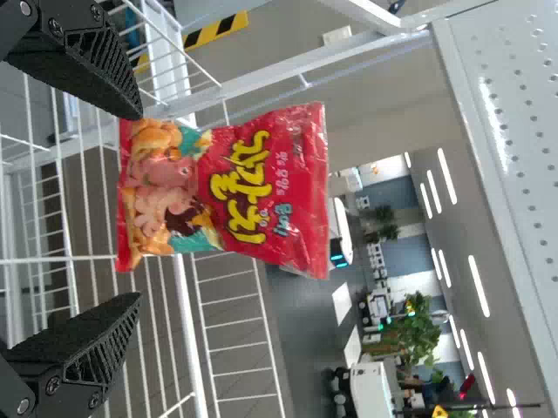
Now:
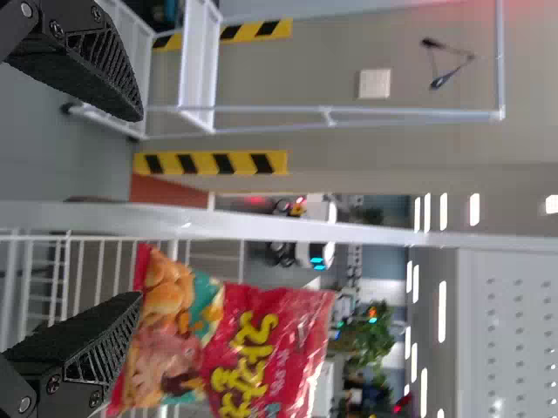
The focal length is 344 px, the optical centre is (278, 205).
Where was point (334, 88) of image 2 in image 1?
hidden
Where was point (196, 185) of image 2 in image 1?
hidden
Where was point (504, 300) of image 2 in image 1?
[491, 52]
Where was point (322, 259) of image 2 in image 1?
[342, 255]
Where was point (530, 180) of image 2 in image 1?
hidden
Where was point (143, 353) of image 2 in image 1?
[140, 194]
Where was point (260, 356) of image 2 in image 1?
[257, 161]
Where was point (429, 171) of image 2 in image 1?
[415, 110]
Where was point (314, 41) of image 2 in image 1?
[272, 23]
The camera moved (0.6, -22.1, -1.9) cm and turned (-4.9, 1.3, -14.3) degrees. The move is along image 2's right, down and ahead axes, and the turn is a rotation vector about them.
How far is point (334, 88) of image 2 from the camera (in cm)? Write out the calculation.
Match in image 1: hidden, so can't triangulate
Depth ≈ 145.8 cm
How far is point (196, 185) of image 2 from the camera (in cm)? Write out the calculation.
Match in image 1: hidden, so can't triangulate
Depth ≈ 201.4 cm
